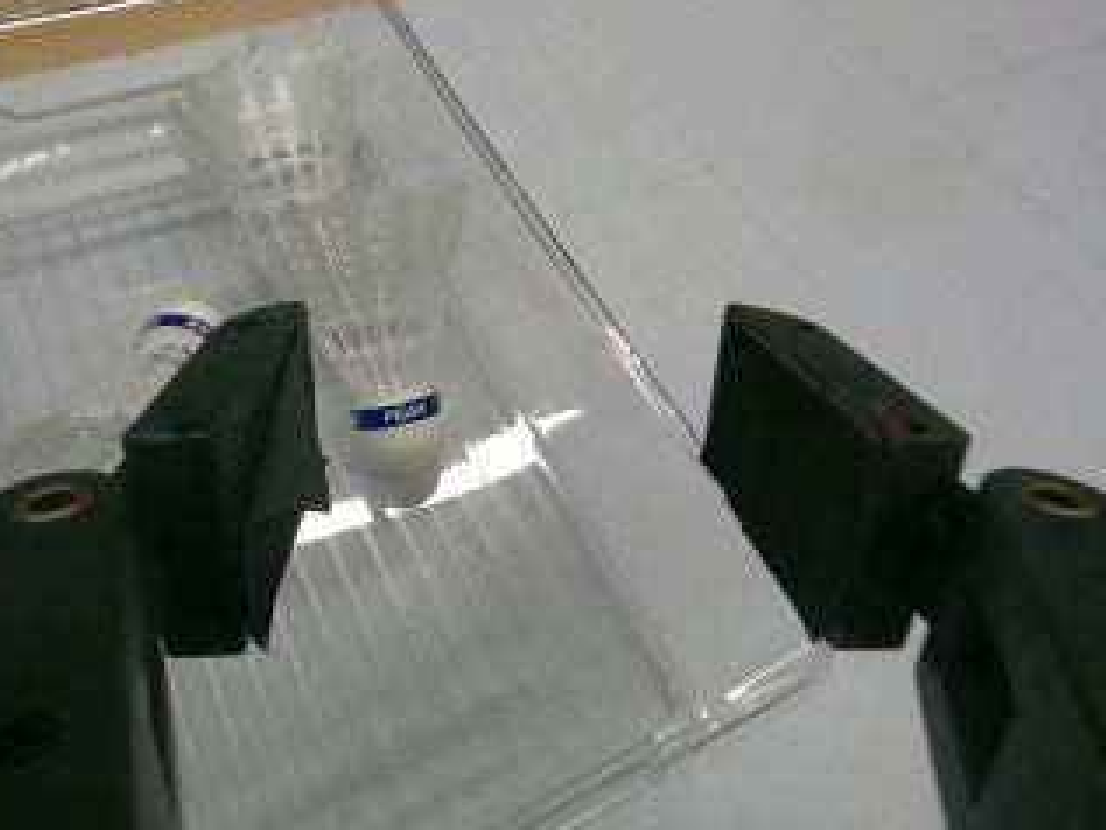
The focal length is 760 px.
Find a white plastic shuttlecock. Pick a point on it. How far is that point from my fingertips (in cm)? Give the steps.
Where the fingertips would meet: pixel (510, 377), depth ≈ 10.8 cm
White plastic shuttlecock: pixel (260, 110), depth ≈ 23.2 cm
Ahead = object depth - fingertip depth = 23.2 - 10.8 = 12.4 cm
Right of the fingertips ≈ -7.1 cm
Down from the fingertips ≈ -8.8 cm
Distance = sqrt(ahead^2 + right^2 + down^2) = sqrt(12.4^2 + (-7.1)^2 + (-8.8)^2) = 16.8 cm
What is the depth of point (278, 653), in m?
0.204
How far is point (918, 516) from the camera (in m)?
0.080
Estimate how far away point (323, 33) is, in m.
0.342
